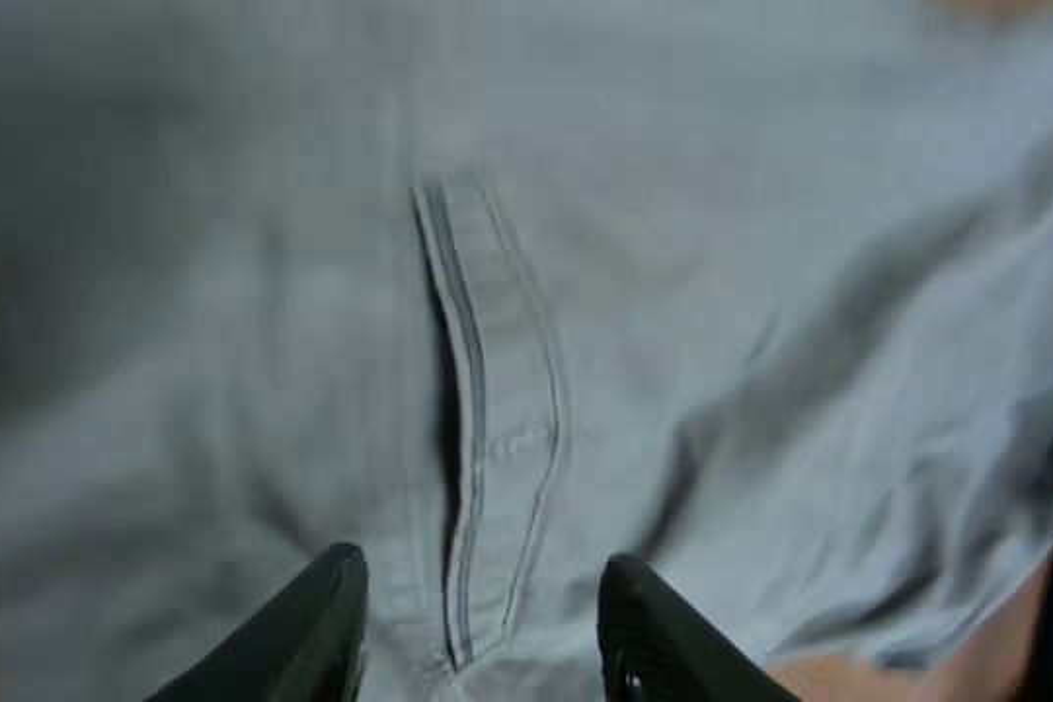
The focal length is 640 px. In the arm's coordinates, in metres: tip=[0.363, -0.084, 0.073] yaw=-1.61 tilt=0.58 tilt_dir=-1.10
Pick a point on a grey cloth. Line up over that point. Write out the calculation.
Grey cloth: pixel (730, 213)
Spot straight below the gripper: (321, 425)
Gap right in the image: about 0.153 m
Gap up in the image: about 0.059 m
Image right, in the arm's axes = (cos(yaw), sin(yaw)) = (cos(-1.61), sin(-1.61)) = (-0.039, -0.999)
Image up, in the arm's axes = (-sin(yaw), cos(yaw)) = (0.999, -0.039)
Move = gap right * image right + gap up * image up = 0.153 * (-0.039, -0.999) + 0.059 * (0.999, -0.039) = (0.053, -0.155) m
Target = tip + move = (0.363, -0.084) + (0.053, -0.155) = (0.416, -0.239) m
Length of the move = sqrt(0.053^2 + (-0.155)^2) = 0.164 m
Lined up before moving (within 0.02 m)? 0.164 >= 0.02, so no
